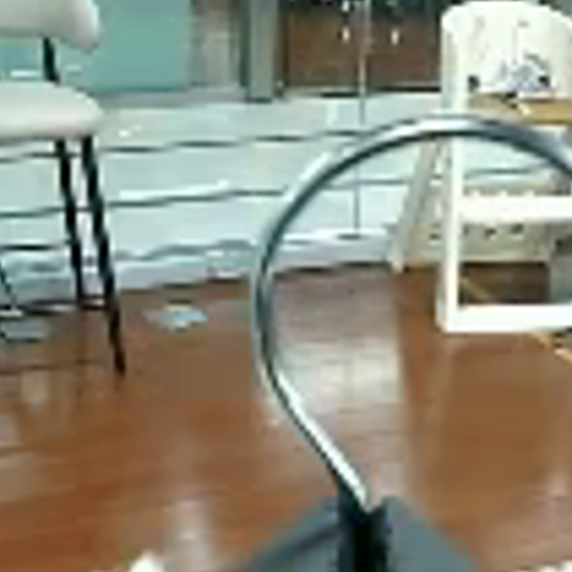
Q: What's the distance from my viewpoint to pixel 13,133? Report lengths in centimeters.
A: 258.7 cm, roughly.
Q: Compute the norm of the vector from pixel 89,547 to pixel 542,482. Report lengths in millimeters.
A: My estimate is 878 mm.
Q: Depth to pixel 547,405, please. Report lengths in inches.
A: Looks like 110.4 in.
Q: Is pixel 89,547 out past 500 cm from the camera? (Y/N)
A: N.
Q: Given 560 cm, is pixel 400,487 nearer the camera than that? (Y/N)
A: Y.
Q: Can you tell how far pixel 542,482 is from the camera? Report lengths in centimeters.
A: Roughly 249.2 cm.
